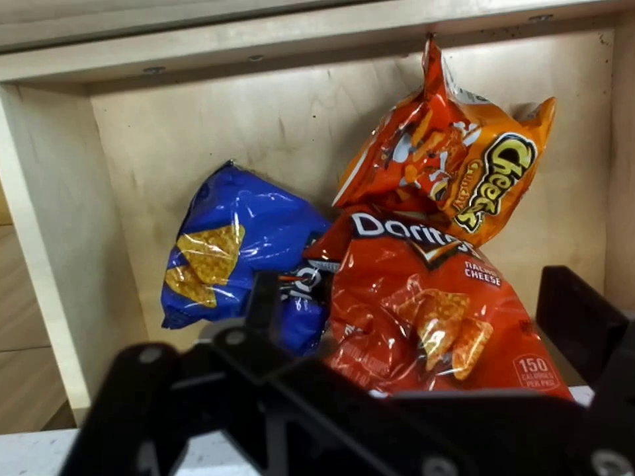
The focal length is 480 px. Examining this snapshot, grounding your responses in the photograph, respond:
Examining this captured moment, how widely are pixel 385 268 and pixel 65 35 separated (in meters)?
0.184

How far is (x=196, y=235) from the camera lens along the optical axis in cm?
29.7

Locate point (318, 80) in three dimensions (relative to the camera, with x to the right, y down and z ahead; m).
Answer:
(0.001, -0.103, 0.315)

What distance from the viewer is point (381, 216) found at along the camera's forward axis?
0.275 m

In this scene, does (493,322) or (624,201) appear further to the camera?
(624,201)

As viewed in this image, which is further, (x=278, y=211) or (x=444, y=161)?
(x=278, y=211)

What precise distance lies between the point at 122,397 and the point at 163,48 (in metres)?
0.184

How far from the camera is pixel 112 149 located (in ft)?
1.098

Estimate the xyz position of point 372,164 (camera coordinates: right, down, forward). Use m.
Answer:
(0.032, -0.043, 0.283)

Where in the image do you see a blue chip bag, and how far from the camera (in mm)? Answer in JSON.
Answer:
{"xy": [275, 224], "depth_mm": 297}

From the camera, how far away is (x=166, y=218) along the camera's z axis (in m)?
0.348

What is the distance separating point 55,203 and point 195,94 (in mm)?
111

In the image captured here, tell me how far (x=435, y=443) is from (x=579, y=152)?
12.14 inches

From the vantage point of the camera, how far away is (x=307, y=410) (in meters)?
0.084

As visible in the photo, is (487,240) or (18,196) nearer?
(18,196)

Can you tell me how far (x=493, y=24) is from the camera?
253 mm

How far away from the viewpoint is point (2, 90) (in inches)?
9.54

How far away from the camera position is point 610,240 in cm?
33.3
